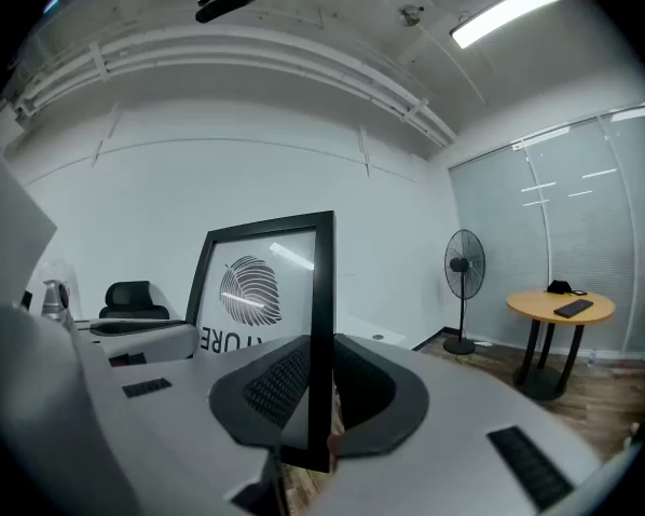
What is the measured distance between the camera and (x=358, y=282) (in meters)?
1.388

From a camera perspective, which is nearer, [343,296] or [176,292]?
[176,292]

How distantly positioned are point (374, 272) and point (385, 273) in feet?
0.478

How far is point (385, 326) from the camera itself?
1.498 meters

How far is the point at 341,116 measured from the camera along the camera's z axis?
57.98 inches

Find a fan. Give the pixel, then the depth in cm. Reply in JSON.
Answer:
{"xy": [462, 269], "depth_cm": 156.6}

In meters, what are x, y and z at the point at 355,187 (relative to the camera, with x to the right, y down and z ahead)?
(0.310, -0.664, 1.444)

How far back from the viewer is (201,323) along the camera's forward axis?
5.25 inches

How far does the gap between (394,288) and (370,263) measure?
0.413 m

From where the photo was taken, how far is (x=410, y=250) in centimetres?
173.5

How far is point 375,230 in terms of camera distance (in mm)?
1515

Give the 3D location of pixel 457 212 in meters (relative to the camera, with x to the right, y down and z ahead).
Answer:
(1.905, -0.639, 1.863)

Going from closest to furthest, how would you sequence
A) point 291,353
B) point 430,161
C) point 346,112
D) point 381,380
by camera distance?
1. point 381,380
2. point 291,353
3. point 346,112
4. point 430,161

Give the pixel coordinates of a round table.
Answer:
[558,301]

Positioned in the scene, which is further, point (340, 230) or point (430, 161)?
point (430, 161)

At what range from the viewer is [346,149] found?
1.444 metres

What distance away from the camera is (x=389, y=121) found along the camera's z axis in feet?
6.097

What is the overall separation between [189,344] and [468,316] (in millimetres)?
2821

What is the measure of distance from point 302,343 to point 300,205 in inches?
47.49
